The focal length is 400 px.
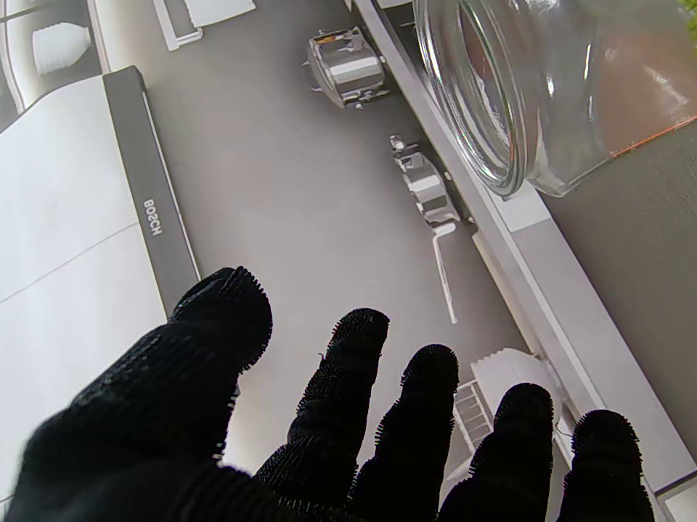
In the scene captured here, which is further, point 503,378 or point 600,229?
point 503,378

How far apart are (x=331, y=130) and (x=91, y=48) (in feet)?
1.266

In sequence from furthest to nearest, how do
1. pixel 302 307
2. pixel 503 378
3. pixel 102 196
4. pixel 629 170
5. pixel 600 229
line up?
pixel 102 196, pixel 302 307, pixel 503 378, pixel 600 229, pixel 629 170

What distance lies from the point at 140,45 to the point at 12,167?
9.95 inches

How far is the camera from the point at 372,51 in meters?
0.597

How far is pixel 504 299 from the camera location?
1.513 feet

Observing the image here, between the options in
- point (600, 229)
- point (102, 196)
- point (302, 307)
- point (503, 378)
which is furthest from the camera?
point (102, 196)

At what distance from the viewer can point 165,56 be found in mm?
614

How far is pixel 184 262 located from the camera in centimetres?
50.5

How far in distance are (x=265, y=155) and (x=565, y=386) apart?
47.1 centimetres

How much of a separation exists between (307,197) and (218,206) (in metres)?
0.116

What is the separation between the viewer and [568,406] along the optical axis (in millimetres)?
417

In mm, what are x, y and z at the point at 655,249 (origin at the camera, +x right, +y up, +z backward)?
(256, 9, -311)

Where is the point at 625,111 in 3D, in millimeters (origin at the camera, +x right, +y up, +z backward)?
(93, 50, -129)

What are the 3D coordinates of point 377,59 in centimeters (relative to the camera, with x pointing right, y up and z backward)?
(4.4, 29.5, -59.2)

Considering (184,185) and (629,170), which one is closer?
(629,170)

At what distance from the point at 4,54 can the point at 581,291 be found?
0.887 meters

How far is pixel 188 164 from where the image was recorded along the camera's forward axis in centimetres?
55.6

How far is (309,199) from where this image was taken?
20.68 inches

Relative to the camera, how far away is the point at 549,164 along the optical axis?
0.148m

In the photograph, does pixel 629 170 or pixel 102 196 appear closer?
pixel 629 170

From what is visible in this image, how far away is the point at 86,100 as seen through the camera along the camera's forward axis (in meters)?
0.586

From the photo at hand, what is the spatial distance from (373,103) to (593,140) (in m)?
0.473
